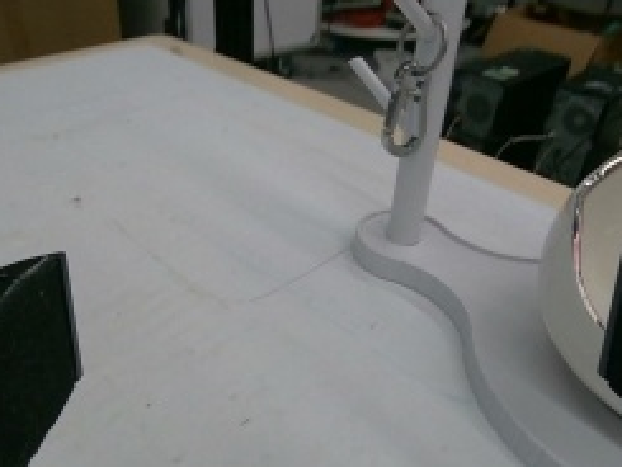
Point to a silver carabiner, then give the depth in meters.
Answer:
(402,107), 0.293 meters

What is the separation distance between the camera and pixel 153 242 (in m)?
0.34

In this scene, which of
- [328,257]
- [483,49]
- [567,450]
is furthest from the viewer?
[483,49]

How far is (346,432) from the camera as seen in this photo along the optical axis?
0.24 meters

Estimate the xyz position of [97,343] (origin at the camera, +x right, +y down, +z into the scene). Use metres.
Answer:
(-0.108, 0.056, 0.271)

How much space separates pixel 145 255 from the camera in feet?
1.09

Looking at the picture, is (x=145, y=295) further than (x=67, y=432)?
Yes

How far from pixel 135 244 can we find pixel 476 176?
0.26m

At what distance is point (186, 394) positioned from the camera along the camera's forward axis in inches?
9.84

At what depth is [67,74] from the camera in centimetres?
58.8

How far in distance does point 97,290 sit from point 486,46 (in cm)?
301.7

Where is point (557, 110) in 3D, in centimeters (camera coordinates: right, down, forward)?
(74.2, -37.1, 172.5)

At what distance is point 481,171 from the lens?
1.557ft

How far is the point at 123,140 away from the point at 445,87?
28.5 centimetres

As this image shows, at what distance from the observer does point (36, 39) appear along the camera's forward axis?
5.864ft

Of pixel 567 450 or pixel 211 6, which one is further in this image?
pixel 211 6

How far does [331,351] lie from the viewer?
0.912ft

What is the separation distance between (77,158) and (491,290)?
323mm
